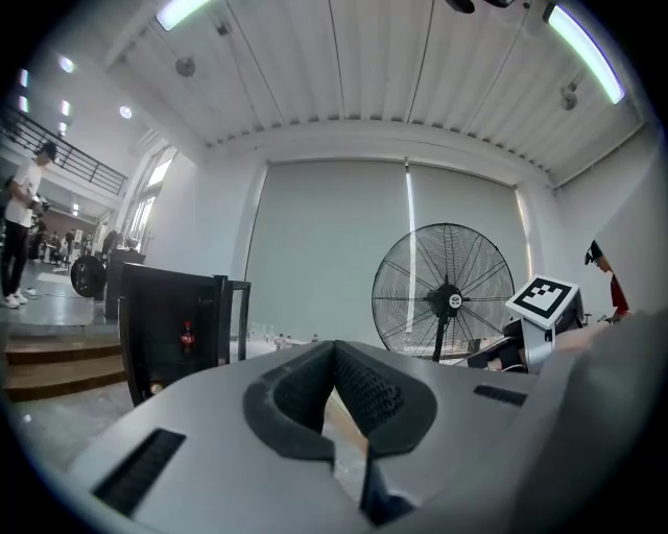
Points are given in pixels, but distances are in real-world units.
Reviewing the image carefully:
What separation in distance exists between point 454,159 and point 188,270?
12.534ft

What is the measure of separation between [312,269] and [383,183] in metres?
1.367

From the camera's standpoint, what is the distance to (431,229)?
0.795 metres

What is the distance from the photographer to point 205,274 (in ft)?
5.156

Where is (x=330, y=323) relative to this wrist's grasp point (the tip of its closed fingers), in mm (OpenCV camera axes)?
(-55, 562, 1480)

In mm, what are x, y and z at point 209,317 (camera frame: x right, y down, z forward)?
(-556, 233, 573)

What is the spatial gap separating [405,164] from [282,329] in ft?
8.404

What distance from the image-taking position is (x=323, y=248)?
5.661 ft

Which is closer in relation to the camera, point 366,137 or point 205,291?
point 205,291

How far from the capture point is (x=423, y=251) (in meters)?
0.789

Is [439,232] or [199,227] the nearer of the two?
[439,232]

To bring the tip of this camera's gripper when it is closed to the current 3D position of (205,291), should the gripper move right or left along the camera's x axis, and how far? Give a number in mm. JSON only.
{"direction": "left", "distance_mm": 571}

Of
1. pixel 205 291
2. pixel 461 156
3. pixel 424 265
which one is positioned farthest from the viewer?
pixel 461 156

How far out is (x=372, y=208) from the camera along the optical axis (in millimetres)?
1745

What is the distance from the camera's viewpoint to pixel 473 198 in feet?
5.236

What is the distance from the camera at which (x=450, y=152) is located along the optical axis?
1551mm

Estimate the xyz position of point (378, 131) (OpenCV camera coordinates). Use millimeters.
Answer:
(542, -1668, 1588)

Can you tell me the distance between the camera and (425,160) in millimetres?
1718

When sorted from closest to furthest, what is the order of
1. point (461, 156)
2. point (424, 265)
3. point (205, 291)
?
point (205, 291)
point (424, 265)
point (461, 156)

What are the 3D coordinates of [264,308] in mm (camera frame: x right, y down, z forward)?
(-802, 493, 1682)

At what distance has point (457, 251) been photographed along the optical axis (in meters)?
0.745

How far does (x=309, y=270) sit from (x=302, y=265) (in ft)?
0.339

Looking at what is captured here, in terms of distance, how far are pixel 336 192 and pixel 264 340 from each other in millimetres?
1900

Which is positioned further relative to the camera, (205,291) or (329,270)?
(329,270)

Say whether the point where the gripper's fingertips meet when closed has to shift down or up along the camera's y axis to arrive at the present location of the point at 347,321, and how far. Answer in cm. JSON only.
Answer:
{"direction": "down", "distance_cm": 53.5}

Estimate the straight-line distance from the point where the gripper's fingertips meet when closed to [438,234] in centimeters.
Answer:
91.5

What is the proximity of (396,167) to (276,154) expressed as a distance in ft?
5.498
